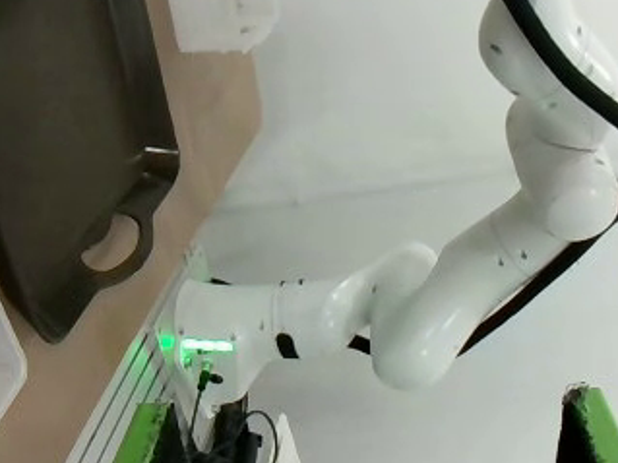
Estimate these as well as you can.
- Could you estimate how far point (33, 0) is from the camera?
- 45.5 cm
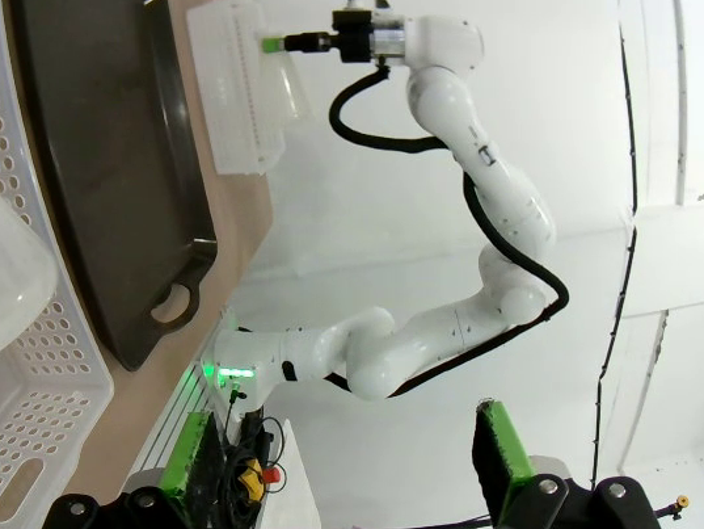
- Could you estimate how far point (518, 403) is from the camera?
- 203.6 cm
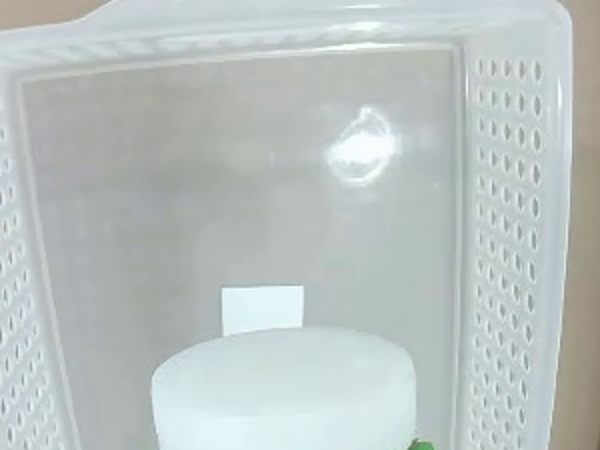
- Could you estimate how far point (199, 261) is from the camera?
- 30.4 cm
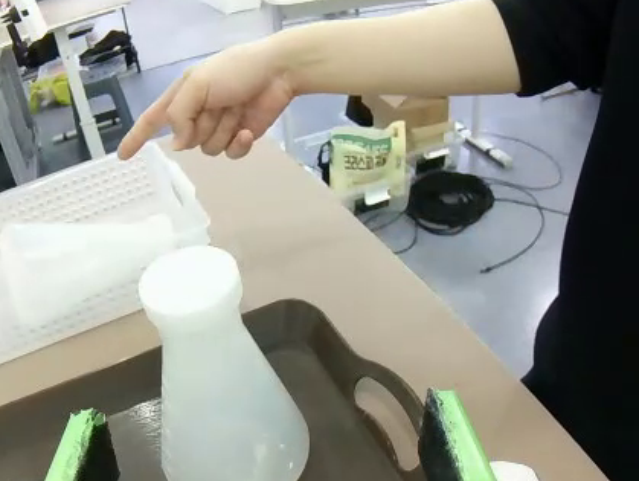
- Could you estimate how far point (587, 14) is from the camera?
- 35.1 cm
